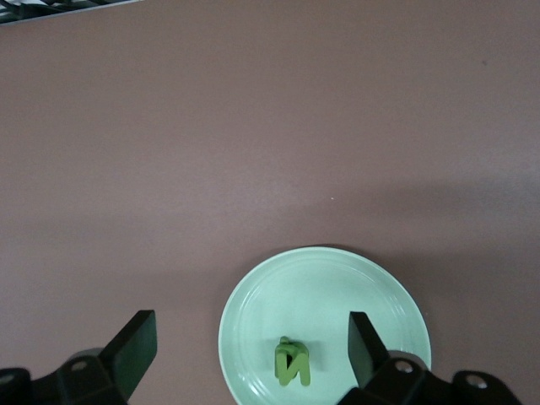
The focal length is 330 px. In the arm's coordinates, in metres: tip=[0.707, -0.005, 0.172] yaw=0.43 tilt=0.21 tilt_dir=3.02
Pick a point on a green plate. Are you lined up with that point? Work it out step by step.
Green plate: pixel (300, 294)
Where the gripper would land: (293, 270)
Error right in the image ~ 0.006 m
Error up in the image ~ -0.025 m
Image right, in the arm's axes = (cos(yaw), sin(yaw)) = (cos(0.43), sin(0.43)) = (0.909, 0.417)
Image up, in the arm's axes = (-sin(yaw), cos(yaw)) = (-0.417, 0.909)
Move = error right * image right + error up * image up = 0.006 * (0.909, 0.417) + (-0.025) * (-0.417, 0.909) = (0.016, -0.020) m
Goal = tip + move = (0.707, -0.005) + (0.016, -0.020) = (0.723, -0.025) m
Length of the move = sqrt(0.016**2 + (-0.020)**2) = 0.026 m
Lined up (within 0.02 m)? 0.026 >= 0.02, so no
